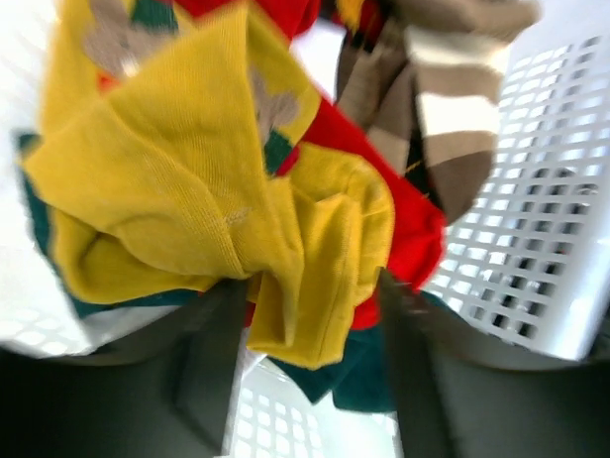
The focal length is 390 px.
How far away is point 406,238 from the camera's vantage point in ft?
0.601

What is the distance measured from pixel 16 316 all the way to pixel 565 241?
24.7 cm

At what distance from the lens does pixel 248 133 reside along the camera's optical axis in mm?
108

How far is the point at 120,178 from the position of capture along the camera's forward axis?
0.111 m

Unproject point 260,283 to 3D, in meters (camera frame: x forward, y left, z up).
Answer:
(0.159, 0.018, -0.022)

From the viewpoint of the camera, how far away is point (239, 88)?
4.16 inches

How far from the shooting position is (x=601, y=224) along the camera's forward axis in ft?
0.546

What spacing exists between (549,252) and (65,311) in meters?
0.231

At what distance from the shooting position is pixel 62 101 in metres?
0.126

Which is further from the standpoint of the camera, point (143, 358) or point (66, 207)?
point (66, 207)

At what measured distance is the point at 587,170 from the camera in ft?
0.603

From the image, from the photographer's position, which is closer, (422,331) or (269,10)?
(422,331)

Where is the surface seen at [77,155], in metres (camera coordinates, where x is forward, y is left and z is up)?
(0.113, 0.067, 0.022)

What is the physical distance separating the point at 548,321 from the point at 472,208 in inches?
3.14

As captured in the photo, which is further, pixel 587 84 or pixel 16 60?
pixel 587 84

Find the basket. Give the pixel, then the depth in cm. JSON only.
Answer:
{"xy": [539, 187], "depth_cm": 20.2}

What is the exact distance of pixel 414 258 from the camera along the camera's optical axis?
0.183m

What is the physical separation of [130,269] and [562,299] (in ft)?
0.587

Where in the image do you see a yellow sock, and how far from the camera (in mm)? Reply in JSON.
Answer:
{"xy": [182, 187], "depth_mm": 108}
